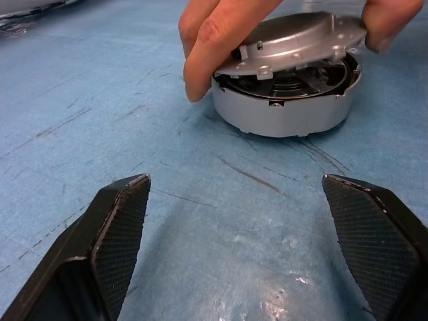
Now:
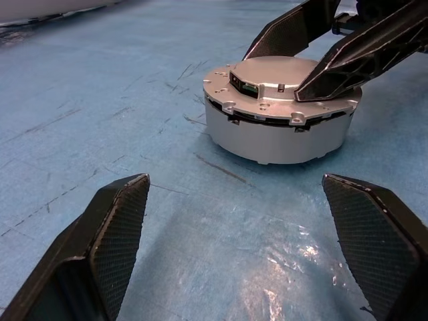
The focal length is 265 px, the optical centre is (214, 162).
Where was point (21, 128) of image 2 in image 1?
[31, 132]
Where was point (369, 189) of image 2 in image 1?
on the gripper
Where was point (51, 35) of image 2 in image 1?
[54, 26]
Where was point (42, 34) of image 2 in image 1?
[45, 25]
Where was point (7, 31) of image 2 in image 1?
[9, 23]
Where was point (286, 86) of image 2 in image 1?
moved
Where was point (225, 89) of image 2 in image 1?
moved
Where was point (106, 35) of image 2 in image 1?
[112, 23]
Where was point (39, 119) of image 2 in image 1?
[48, 121]
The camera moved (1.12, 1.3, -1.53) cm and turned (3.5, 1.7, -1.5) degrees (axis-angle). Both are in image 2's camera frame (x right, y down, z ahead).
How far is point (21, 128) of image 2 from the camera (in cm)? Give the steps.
In image 1: (31, 132)
Lens distortion: small
Corrected for the turn = (31, 132) rotated by (-3.5, -1.7, 1.5) degrees = (21, 143)
Disparity in y = 143 - 128 = 15 px
Pixels from centre = 143 - 162 = -19 px
Depth = (focal length * move down - pixels from centre * move ahead) / disparity = (265 * 1.3 - (-19) * (-1.53)) / 15 = (344.5 - 29.07) / 15 = 315.43 / 15 = 21.0 cm
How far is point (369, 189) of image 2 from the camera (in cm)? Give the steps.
In image 1: it moves with the camera, so can't triangulate
Depth ~ 7.8 cm
